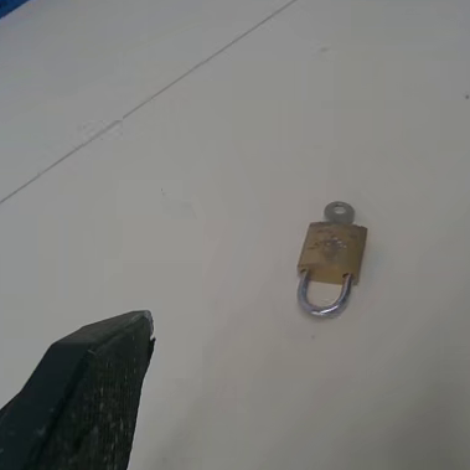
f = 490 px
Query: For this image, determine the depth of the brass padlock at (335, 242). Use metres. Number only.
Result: 0.190
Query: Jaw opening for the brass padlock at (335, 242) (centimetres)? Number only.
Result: 2.3
